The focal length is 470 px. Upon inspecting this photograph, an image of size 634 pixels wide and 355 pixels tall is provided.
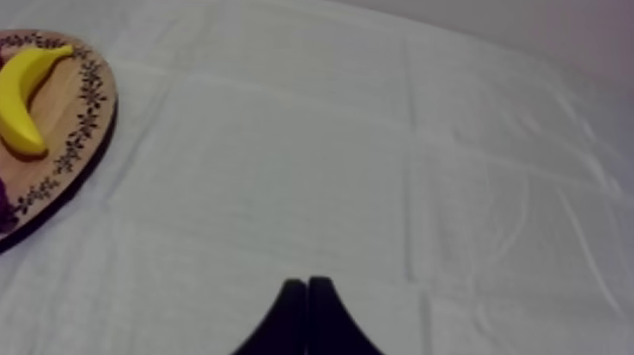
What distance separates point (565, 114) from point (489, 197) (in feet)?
0.80

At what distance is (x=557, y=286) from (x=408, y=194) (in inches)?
6.07

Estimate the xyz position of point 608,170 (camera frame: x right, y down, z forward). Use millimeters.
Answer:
(357, -10, 487)

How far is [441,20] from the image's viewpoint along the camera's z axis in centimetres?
62.1

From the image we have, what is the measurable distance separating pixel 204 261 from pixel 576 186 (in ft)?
1.28

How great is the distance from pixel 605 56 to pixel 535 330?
538mm

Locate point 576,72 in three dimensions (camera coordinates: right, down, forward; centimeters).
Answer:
(41.5, -17.2, 64.7)

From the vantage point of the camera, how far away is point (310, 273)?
11.98 inches

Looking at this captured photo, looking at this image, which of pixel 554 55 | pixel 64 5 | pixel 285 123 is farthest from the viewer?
pixel 554 55

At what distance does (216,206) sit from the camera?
1.062ft

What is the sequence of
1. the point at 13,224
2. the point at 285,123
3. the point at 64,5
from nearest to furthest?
the point at 13,224
the point at 285,123
the point at 64,5

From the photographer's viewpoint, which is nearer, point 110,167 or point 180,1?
point 110,167

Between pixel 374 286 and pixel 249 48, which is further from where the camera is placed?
pixel 249 48

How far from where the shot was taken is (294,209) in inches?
13.35

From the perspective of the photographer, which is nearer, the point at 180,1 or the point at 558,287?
the point at 558,287

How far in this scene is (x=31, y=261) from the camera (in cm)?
25.4

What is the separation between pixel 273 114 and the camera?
40.6cm

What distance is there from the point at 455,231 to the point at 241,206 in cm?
17.2

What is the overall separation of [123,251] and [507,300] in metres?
0.28

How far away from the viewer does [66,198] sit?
11.44 inches

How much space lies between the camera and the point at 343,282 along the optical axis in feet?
1.01

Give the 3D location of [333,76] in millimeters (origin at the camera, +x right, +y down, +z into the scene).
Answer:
(16, -104, 470)

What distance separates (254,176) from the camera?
35.1 centimetres
